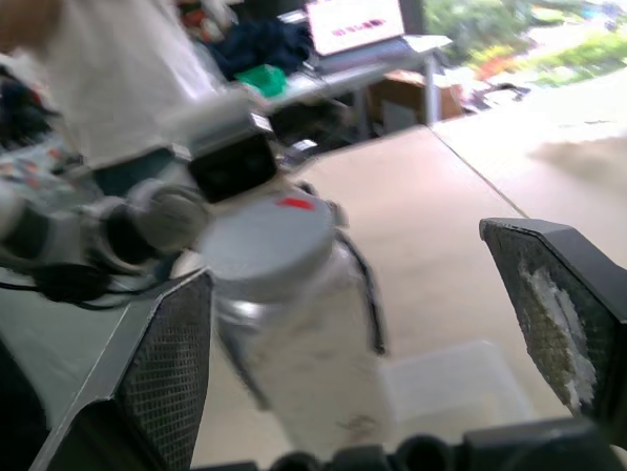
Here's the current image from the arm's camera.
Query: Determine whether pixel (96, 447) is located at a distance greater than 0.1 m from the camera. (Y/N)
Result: N
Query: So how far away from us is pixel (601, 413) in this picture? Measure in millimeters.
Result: 63 mm
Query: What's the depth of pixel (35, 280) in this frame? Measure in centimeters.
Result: 31.9 cm
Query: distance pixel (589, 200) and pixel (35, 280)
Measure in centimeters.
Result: 51.7 cm
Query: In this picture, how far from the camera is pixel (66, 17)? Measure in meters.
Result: 0.891 m
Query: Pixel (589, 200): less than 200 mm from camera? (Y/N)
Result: N
